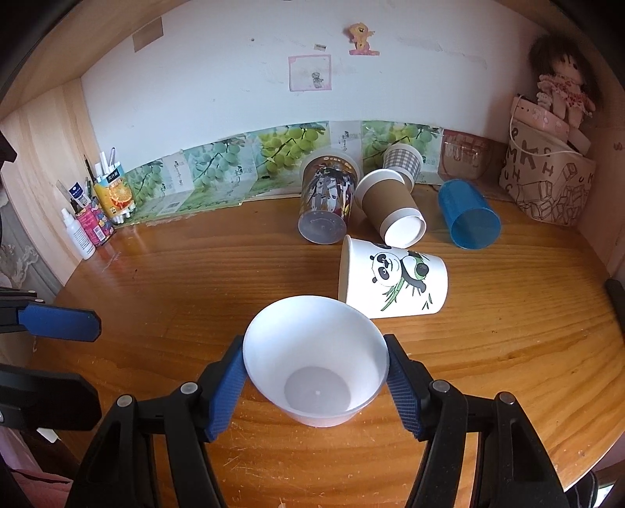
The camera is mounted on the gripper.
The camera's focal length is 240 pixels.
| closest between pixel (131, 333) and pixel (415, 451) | Pixel (415, 451). |
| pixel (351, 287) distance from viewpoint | 16.6 cm. |
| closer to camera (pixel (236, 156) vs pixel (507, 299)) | Pixel (507, 299). |
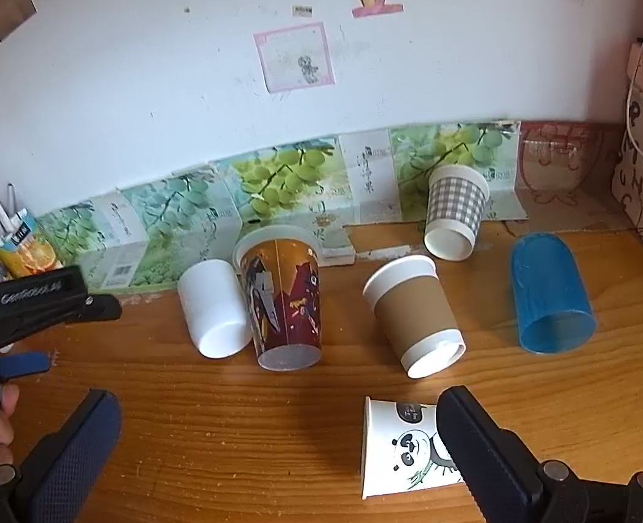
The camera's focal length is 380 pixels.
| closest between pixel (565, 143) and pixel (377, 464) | Pixel (377, 464). |
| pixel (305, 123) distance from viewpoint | 40.9 cm. |
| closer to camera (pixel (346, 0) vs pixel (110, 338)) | Pixel (346, 0). |
